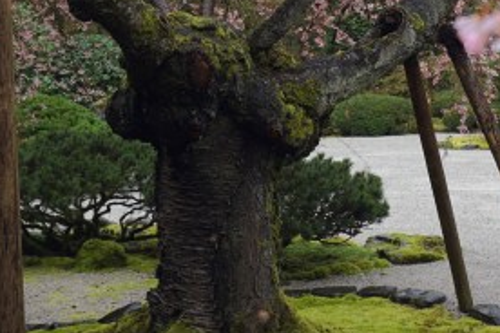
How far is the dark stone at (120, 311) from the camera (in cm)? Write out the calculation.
Opposite edges: (99, 324), (142, 301)
Real size ≈ 31.5 cm
Size in pixels = √((142 - 99)² + (324 - 301)²) = 49 px
Focal length ≈ 930 px
Depth = focal length × real size / size in pixels = 930 × 31.5 / 49 = 597.9 cm
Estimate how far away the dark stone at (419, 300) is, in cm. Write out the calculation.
Opposite edges: (393, 296), (447, 302)
Real size ≈ 38.0 cm
Size in pixels = √((447 - 393)² + (302 - 296)²) = 54 px
Depth = focal length × real size / size in pixels = 930 × 38.0 / 54 = 654.4 cm
